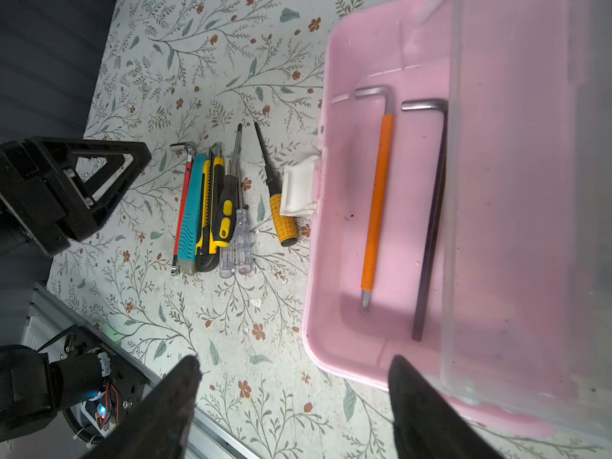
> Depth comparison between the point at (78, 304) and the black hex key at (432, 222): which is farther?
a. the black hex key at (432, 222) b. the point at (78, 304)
b
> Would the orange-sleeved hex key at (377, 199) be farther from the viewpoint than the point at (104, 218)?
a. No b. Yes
b
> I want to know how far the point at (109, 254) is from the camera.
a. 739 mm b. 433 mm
b
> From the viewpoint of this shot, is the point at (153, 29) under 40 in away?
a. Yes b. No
a
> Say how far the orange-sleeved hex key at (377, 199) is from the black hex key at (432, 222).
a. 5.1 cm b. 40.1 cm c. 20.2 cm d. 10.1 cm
a
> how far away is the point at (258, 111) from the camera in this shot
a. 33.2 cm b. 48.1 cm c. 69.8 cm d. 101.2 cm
a
